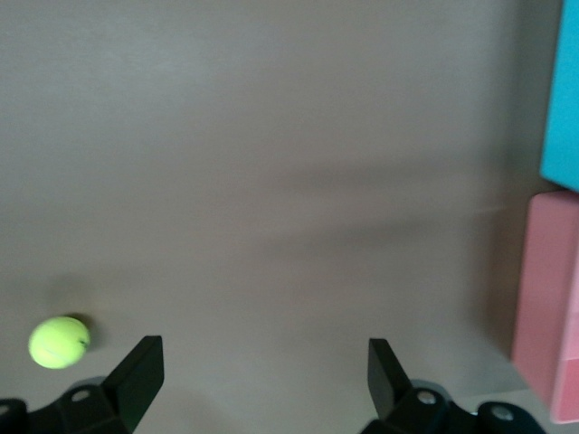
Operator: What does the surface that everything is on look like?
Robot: It is a plain, smooth grey surface with some soft shadows on it.
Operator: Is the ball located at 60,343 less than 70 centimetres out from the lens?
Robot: yep
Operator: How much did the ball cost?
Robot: Can't tell from the photo.
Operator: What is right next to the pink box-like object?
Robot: A turquoise box-like object is right next to it.
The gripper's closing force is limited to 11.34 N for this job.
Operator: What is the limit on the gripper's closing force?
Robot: The closing force is limited to 11.34 N.
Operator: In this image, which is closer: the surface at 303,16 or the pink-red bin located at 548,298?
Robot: The nearer to the camera, of the surface at 303,16 and the pink-red bin located at 548,298, is the surface at 303,16.
